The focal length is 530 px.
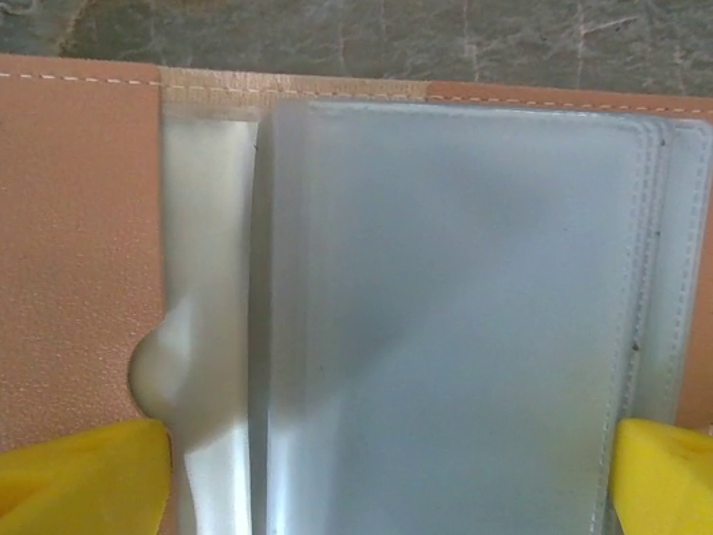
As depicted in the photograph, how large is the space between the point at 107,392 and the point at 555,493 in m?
0.081

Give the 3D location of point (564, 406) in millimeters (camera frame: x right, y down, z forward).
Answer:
(36, 24, 90)

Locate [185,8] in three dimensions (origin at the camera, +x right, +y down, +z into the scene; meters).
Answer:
(-0.028, -0.043, 0.087)

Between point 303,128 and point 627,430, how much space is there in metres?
0.072

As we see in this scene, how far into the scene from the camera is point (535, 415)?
90mm

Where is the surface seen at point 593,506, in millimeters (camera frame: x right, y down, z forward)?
(43, 43, 93)

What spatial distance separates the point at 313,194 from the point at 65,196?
41 millimetres

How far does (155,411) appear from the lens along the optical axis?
9.5 centimetres

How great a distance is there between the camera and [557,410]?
90mm

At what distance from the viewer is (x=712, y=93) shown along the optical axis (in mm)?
85

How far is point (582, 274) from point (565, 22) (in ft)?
0.139

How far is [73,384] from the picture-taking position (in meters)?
0.094

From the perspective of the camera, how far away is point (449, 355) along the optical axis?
88 millimetres

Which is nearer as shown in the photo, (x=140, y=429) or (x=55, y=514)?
(x=55, y=514)

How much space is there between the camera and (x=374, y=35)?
0.284 feet

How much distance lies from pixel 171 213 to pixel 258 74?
27 millimetres

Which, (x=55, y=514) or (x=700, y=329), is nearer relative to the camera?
(x=55, y=514)

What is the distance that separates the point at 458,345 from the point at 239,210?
4.3cm

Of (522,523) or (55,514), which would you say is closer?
(55,514)

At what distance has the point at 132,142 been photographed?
87mm

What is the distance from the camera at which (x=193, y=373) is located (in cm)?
9.4
